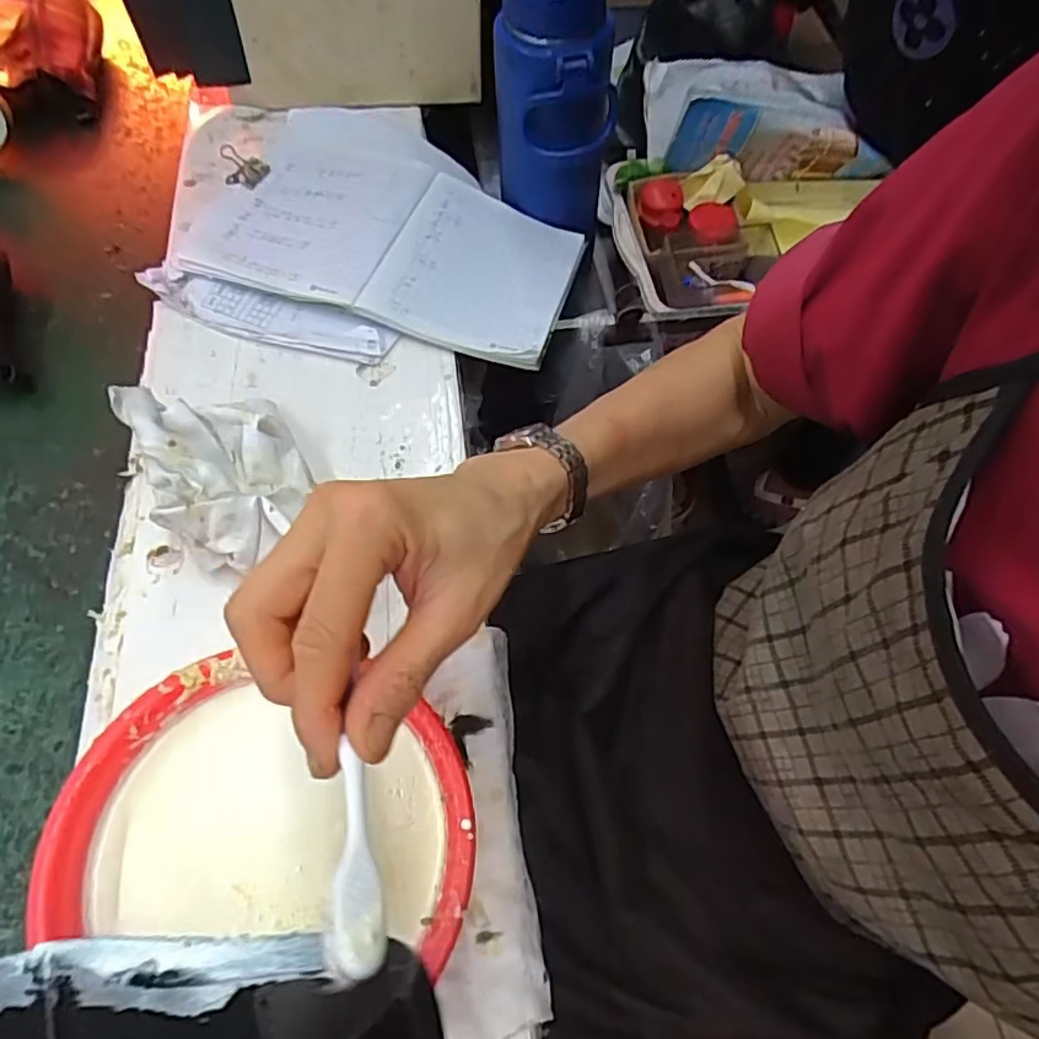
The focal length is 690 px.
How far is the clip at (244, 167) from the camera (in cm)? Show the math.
Edges: (220, 147), (269, 172)
Physical size ≈ 5.0 cm
Apparent size = sqrt((269 - 220)^2 + (172 - 147)^2) = 55 px
Depth = focal length * physical size / apparent size = 690 * 5.0 / 55 = 62.7 cm
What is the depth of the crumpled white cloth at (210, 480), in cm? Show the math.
Edges: (131, 473), (312, 473)
Physical size ≈ 11.9 cm
Apparent size = 312 - 131 = 181 px
Depth = focal length * physical size / apparent size = 690 * 11.9 / 181 = 45.4 cm
